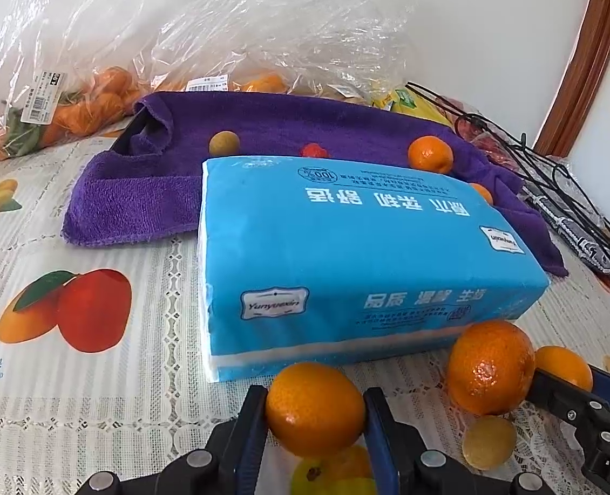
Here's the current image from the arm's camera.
From this vantage point, how far off is the blue tissue pack at <347, 262>? Measure in cm. 10.2 centimetres
Tell me if the yellowish fruit at <224, 143> is nearer to the camera than 54 centimetres. yep
Can you tell if pixel <363, 476> is more than 24 centimetres away from the camera? nope
What's the as-the-crow-flies distance from pixel <405, 207> to the blue tissue pack at <347, 262>? Measure in cm. 4.6 centimetres
